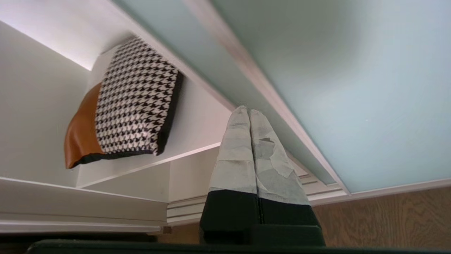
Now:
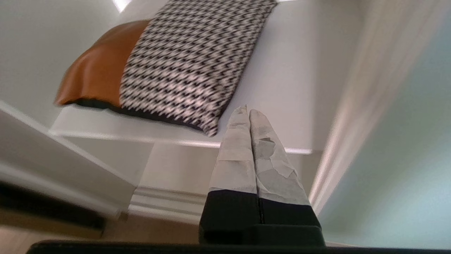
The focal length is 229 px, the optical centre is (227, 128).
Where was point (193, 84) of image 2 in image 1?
[135, 122]
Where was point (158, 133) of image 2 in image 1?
[138, 162]
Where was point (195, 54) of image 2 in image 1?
[131, 98]
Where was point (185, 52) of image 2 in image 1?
[126, 99]
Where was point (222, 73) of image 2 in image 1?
[152, 105]
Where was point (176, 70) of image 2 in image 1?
[123, 115]
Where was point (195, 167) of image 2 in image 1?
[206, 171]
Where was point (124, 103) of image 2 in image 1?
[106, 150]
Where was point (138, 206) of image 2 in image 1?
[174, 218]
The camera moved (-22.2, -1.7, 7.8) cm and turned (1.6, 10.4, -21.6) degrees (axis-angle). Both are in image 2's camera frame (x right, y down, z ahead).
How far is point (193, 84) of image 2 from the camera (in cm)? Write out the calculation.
Same point in image 1: (135, 122)
Lens distortion: small
With the camera's turn undone = (135, 122) rotated by (-1.6, -10.4, 21.6) degrees = (92, 83)
Shift in x = 92 - 193 = -101 px
Pixels from centre = 92 - 227 = -135 px
Depth = (focal length * move right - pixels from centre * move ahead) / shift = (229 * (-22.2) - (-135) * 7.8) / (-101) = (-5083.8 - (-1053)) / (-101) = -4030.8 / (-101) = 39.9 cm
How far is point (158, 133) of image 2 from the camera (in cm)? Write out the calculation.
Same point in image 1: (138, 162)
Lens distortion: small
With the camera's turn undone = (138, 162) rotated by (-1.6, -10.4, 21.6) degrees = (78, 125)
Shift in x = 78 - 158 = -80 px
Pixels from centre = 78 - 227 = -149 px
Depth = (focal length * move right - pixels from centre * move ahead) / shift = (229 * (-22.2) - (-149) * 7.8) / (-80) = (-5083.8 - (-1162.2)) / (-80) = -3921.6 / (-80) = 49.0 cm
